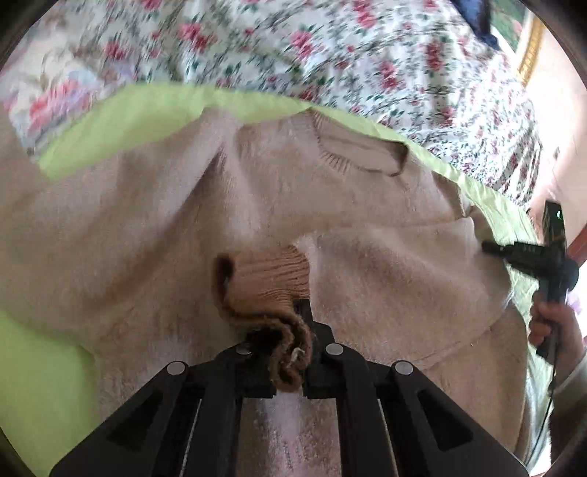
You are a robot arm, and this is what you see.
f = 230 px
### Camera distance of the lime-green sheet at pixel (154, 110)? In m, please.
0.182 metres

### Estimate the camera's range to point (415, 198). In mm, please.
238 millimetres

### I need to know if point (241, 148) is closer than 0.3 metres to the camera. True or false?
true

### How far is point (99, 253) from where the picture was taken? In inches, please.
3.8 inches

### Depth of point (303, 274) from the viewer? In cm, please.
11.0 centimetres

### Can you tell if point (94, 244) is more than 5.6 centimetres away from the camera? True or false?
true

